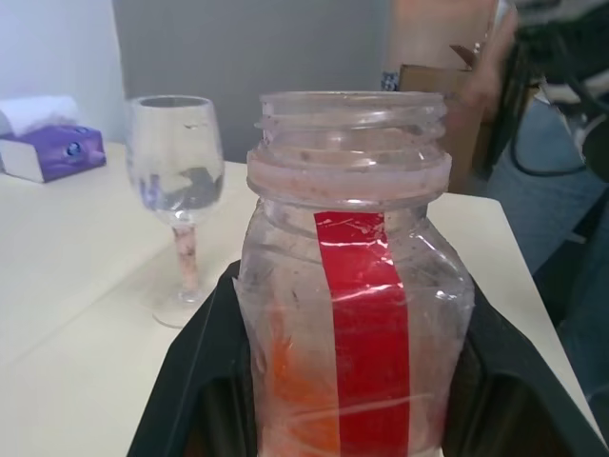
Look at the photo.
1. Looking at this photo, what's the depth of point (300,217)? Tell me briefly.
That's 2.6 inches.
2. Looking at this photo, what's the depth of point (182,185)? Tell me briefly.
That's 10.0 inches.
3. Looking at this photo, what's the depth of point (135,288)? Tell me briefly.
That's 13.5 inches.
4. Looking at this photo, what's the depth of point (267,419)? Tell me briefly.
That's 2.7 inches.
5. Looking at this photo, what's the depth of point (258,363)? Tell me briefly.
That's 2.5 inches.
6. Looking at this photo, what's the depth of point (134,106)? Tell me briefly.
That's 9.2 inches.
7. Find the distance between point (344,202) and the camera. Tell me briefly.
Point (344,202) sits about 2.4 inches away.
